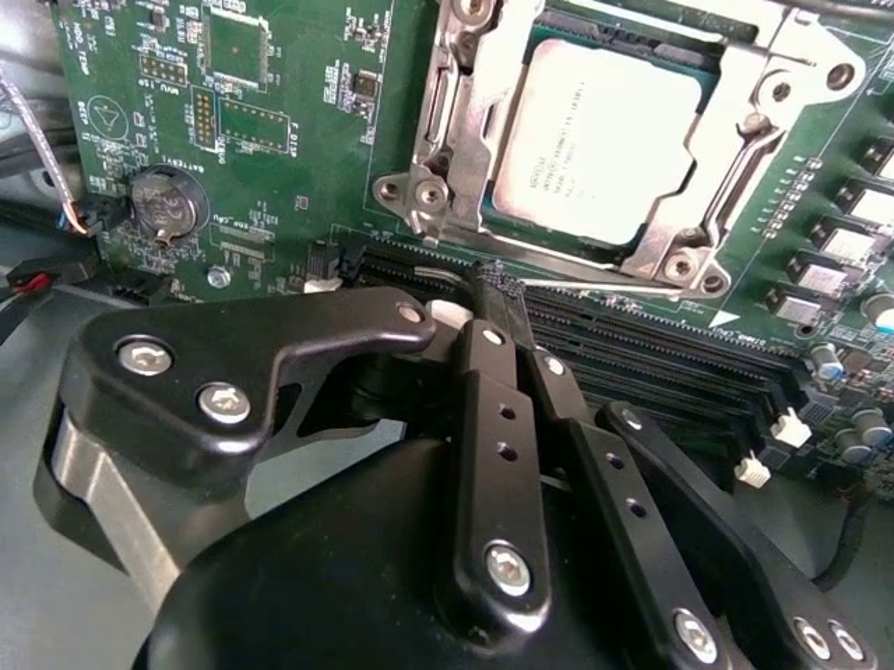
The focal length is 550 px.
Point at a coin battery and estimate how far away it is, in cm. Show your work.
Position in the image: (164, 205)
Edge pixels: (157, 165), (179, 237)
Apparent size = √((179 - 157)² + (237 - 165)²) = 75 px
Actual size ≈ 2.2 cm
Distance = focal length · actual size / apparent size = 550 · 2.2 / 75 = 16.1 cm
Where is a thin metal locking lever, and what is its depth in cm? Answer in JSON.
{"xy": [735, 176], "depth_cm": 13.1}
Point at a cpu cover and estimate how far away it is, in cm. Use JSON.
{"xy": [676, 247], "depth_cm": 14.7}
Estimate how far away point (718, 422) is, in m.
0.180
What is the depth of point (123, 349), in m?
0.072
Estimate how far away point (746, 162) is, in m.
0.129
